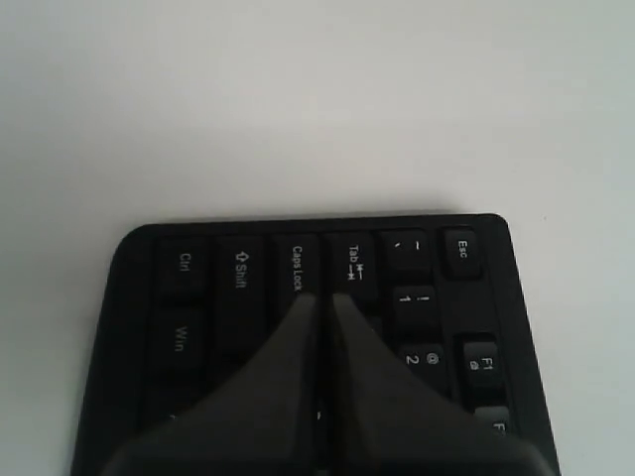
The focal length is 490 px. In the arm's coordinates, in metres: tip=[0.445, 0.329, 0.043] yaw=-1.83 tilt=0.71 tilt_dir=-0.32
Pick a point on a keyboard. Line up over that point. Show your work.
Keyboard: pixel (199, 293)
Going straight down, the gripper lands at: (308, 367)
Gap right in the image ≈ -0.037 m
Gap up in the image ≈ 0.021 m
Image right, in the arm's axes = (cos(yaw), sin(yaw)) = (cos(-1.83), sin(-1.83)) = (-0.256, -0.967)
Image up, in the arm's axes = (-sin(yaw), cos(yaw)) = (0.967, -0.256)
Move = gap right * image right + gap up * image up = -0.037 * (-0.256, -0.967) + 0.021 * (0.967, -0.256) = (0.030, 0.030) m
Goal = tip + move = (0.445, 0.329) + (0.030, 0.030) = (0.475, 0.359) m
Distance to move = sqrt(0.030^2 + 0.030^2) = 0.042 m
Lined up already (within 0.02 m)? 0.042 >= 0.02, so no
